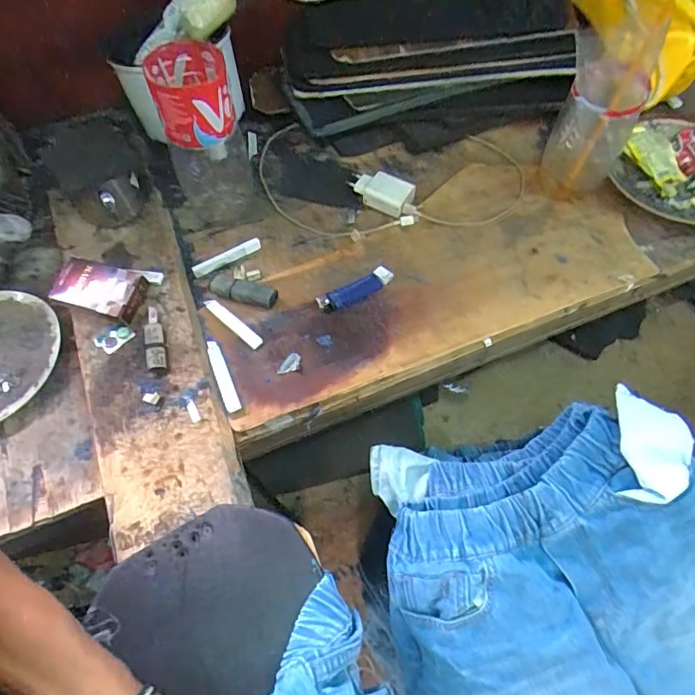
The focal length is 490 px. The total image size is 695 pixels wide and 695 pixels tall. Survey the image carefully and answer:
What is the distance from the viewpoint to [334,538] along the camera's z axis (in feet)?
3.943

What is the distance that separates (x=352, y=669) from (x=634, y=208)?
0.624 meters

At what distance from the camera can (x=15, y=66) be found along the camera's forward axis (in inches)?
29.19

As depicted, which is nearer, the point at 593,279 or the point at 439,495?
the point at 439,495

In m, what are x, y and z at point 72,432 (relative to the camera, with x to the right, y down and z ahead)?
(-0.287, 0.088, 0.510)

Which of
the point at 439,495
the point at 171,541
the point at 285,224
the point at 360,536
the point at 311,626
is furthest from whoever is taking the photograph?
the point at 360,536

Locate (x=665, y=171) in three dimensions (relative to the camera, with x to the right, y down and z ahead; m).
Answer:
(0.418, -0.232, 0.641)

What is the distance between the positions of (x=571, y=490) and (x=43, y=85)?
92.1 cm

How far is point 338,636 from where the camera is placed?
14.60 inches

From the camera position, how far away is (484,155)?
27.77 inches

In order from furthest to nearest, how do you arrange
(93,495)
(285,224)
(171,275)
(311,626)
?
1. (285,224)
2. (171,275)
3. (93,495)
4. (311,626)

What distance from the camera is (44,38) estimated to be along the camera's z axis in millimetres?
666

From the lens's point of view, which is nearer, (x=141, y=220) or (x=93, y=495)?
(x=93, y=495)

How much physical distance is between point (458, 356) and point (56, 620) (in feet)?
1.410

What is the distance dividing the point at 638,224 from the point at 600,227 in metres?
0.058

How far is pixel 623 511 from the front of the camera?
0.486 m

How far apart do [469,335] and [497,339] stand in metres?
0.037

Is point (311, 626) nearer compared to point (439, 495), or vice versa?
point (311, 626)

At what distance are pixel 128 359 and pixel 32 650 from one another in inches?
11.56

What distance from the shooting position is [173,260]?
592 millimetres

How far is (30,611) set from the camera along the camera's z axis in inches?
11.67

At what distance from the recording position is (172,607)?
408mm

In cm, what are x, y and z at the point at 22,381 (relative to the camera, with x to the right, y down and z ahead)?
(-35.0, 3.7, 52.7)
